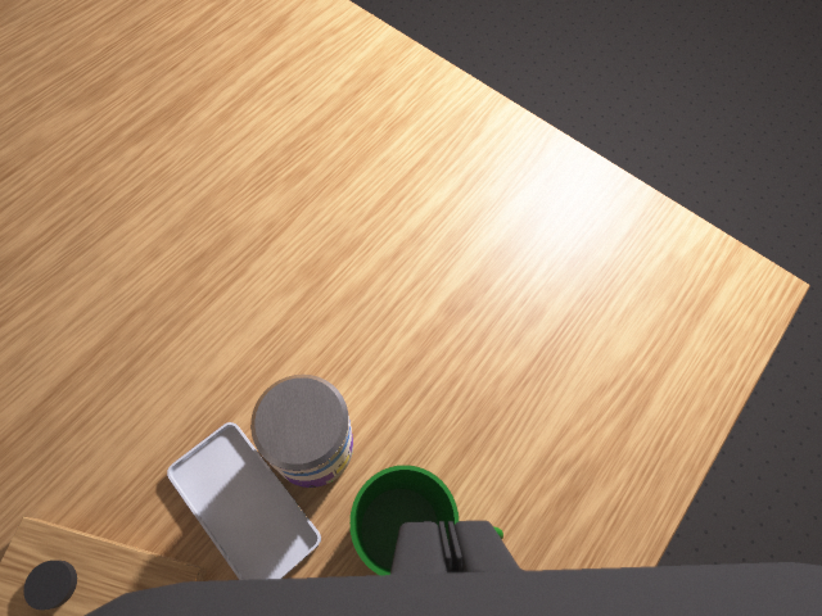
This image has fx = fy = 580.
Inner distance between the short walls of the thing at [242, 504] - 13 cm
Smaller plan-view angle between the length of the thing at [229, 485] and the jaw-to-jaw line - 51°
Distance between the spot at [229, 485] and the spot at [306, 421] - 14 cm
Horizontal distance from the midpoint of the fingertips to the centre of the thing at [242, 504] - 14 cm
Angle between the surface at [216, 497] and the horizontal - 0°
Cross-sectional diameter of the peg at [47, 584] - 4 cm
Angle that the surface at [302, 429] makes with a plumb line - 90°
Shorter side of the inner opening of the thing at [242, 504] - 7 cm
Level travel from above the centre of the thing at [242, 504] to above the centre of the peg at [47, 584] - 15 cm
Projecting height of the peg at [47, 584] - 1 cm
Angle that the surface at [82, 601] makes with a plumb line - 90°
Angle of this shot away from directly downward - 24°
